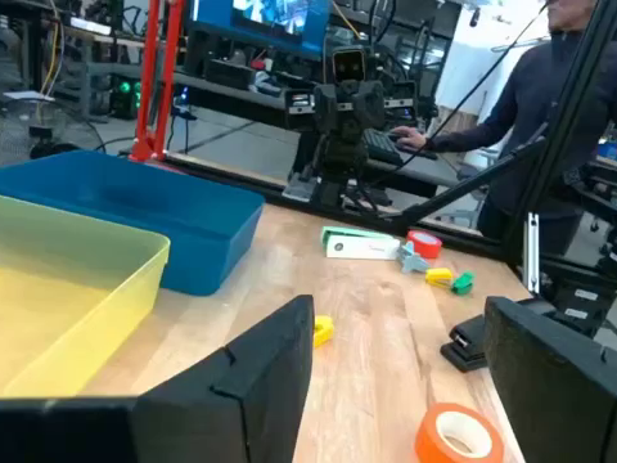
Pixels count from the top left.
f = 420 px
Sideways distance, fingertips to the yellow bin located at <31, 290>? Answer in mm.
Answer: Left 301 millimeters
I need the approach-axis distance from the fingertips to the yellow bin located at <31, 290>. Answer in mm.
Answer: 231 millimeters
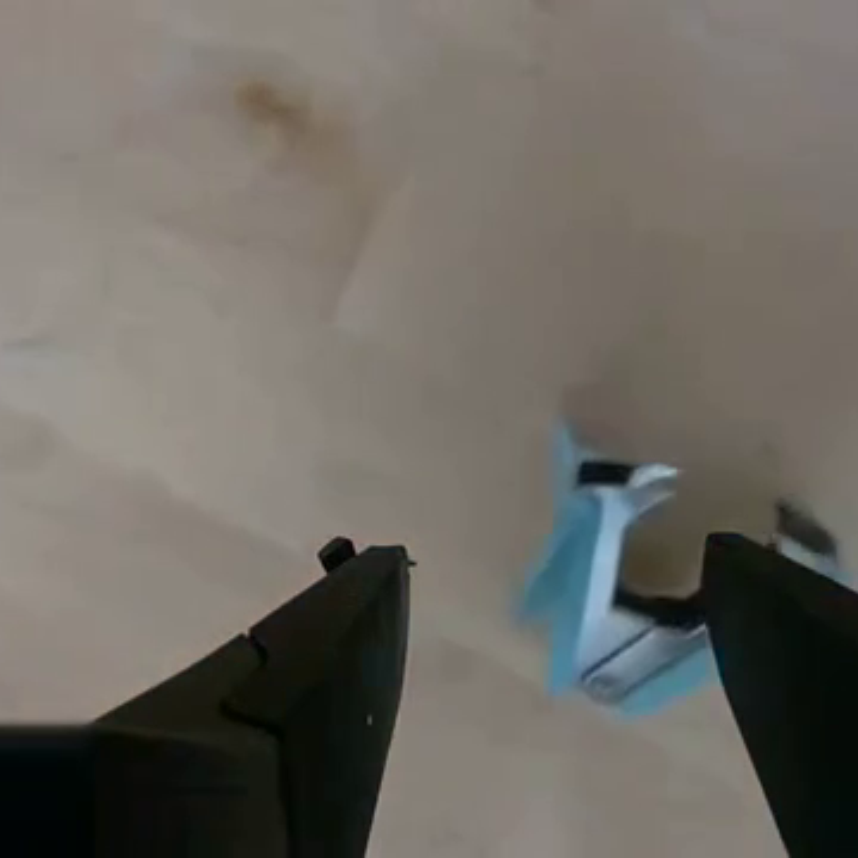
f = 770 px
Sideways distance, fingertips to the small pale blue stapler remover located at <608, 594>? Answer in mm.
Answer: Right 12 millimeters
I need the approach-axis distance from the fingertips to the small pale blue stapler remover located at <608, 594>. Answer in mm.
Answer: 19 millimeters
